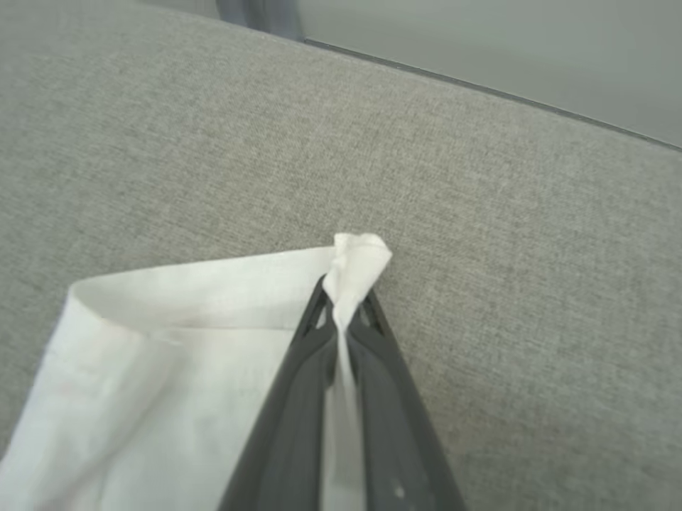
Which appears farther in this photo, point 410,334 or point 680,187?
point 680,187

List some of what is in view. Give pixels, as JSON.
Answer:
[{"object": "white sleeve", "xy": [172, 333]}]

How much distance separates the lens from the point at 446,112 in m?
0.143

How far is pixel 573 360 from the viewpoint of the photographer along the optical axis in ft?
0.362

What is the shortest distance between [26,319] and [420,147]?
0.151 m

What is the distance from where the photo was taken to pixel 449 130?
0.140m

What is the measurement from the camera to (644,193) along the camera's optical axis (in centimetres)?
13.4

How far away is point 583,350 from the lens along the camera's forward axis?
11.1 centimetres

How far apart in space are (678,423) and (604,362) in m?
0.028

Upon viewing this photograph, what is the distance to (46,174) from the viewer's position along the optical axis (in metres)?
0.126

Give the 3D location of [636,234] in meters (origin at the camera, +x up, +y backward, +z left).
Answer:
(0.008, -0.128, -0.107)

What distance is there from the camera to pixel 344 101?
0.471 feet

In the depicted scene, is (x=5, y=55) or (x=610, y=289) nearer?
(x=610, y=289)

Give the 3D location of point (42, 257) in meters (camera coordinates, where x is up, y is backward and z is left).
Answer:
(-0.001, -0.116, 0.104)

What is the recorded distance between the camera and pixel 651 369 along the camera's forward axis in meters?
0.110

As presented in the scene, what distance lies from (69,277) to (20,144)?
6.4 centimetres

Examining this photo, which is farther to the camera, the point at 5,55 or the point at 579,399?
the point at 5,55

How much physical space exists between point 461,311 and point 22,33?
0.232 meters
